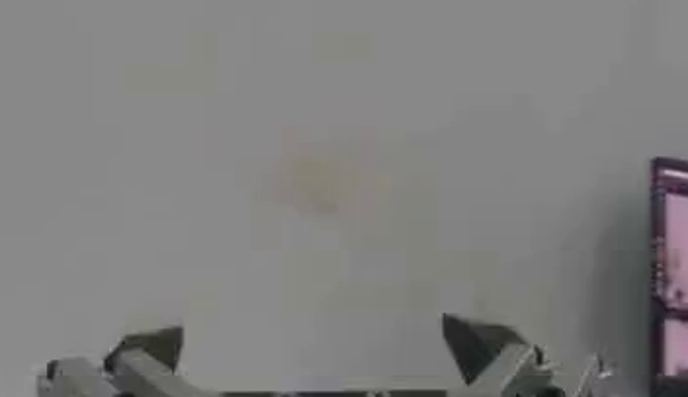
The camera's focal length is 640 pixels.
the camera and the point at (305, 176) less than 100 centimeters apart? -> yes
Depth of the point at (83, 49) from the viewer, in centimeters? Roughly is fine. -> Close to 62 centimeters.
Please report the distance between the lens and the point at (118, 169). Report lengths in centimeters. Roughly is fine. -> About 63 centimeters from the camera.
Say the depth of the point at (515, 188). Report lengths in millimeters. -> I'd estimate 724 millimeters.
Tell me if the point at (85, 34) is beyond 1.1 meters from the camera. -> no
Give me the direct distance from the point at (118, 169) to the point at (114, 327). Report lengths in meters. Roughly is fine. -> Roughly 0.16 meters in a straight line.
